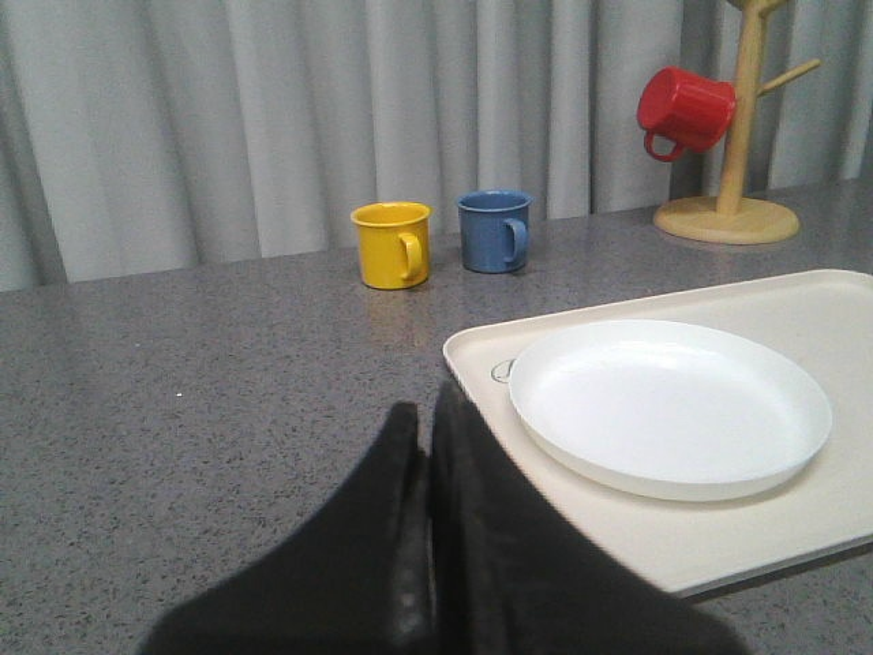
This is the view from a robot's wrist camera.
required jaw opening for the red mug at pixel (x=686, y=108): 4 inches
